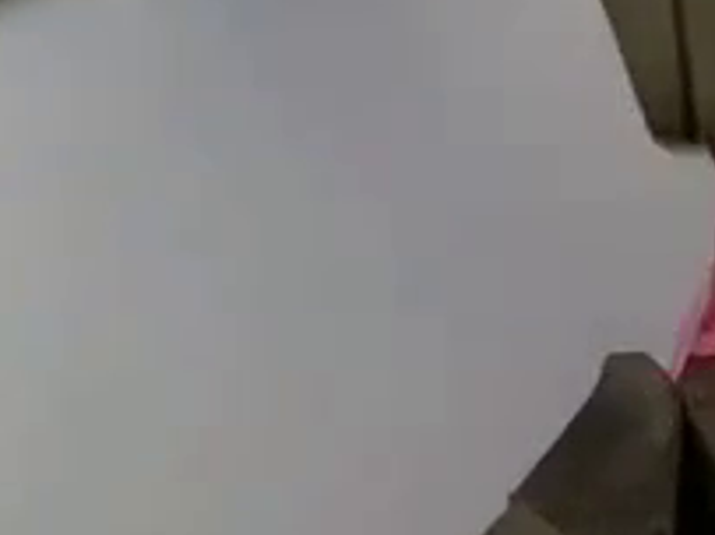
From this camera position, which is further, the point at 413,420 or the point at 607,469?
the point at 413,420

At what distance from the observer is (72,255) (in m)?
0.318

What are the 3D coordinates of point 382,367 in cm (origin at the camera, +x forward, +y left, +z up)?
(23.9, -0.6, -2.0)

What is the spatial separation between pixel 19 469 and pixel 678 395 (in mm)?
205

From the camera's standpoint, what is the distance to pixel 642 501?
2.86 inches

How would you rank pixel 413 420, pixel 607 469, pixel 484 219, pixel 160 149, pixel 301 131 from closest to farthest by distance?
1. pixel 607 469
2. pixel 413 420
3. pixel 484 219
4. pixel 301 131
5. pixel 160 149

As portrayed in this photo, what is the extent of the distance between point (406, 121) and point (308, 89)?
0.139 feet

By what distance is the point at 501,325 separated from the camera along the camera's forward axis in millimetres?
231

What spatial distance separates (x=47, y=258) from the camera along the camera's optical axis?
0.322 metres

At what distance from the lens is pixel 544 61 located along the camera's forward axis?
0.284m

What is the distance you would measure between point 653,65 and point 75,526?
0.181 meters

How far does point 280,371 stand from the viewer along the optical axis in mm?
252

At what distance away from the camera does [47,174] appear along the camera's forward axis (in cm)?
35.4

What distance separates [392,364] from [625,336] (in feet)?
0.163

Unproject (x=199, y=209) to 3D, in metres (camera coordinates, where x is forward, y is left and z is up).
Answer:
(0.307, 0.039, 0.015)

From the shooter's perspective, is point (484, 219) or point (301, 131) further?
point (301, 131)

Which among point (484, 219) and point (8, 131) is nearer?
point (484, 219)

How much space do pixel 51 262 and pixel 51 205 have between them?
2.6cm

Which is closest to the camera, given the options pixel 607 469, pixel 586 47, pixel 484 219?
pixel 607 469

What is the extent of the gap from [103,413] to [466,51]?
0.419ft

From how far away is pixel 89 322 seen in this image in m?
0.295

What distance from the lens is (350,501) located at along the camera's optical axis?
8.62 inches

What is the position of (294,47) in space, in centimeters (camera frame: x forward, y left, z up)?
(34.3, 1.7, 6.5)
